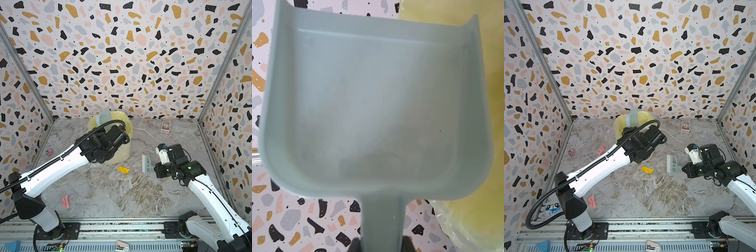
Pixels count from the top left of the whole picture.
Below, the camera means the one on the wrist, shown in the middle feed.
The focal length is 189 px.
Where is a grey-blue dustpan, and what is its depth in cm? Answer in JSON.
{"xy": [375, 105], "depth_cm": 12.0}
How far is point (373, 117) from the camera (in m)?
0.119
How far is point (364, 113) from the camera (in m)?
0.119
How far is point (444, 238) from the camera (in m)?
0.626
